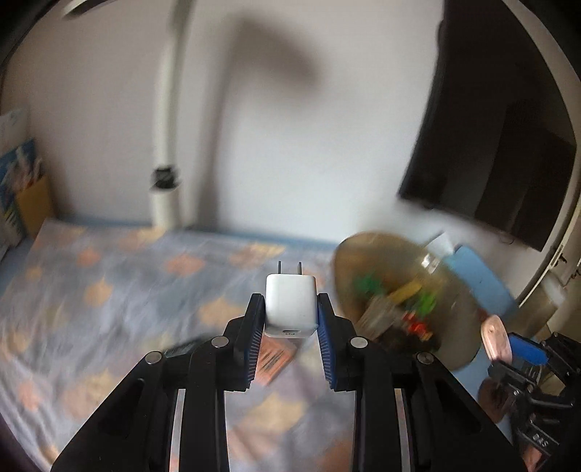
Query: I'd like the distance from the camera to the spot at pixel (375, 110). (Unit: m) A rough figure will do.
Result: 0.30
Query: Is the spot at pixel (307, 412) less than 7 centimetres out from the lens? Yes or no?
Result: No.
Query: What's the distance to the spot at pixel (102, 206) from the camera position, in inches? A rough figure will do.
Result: 13
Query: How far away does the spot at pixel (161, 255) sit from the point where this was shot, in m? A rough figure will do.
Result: 0.29
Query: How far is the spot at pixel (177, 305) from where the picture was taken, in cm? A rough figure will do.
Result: 25
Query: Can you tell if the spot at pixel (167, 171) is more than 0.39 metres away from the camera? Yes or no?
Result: No.
